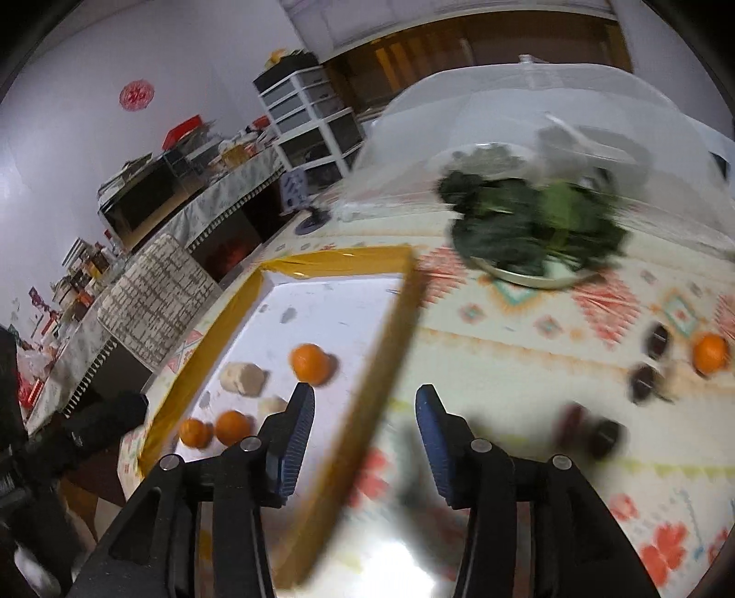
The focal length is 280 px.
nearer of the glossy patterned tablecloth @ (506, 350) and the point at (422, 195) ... the glossy patterned tablecloth @ (506, 350)
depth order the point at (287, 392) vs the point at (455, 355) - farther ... the point at (287, 392)
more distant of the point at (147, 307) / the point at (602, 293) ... the point at (147, 307)
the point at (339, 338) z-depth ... 273 millimeters
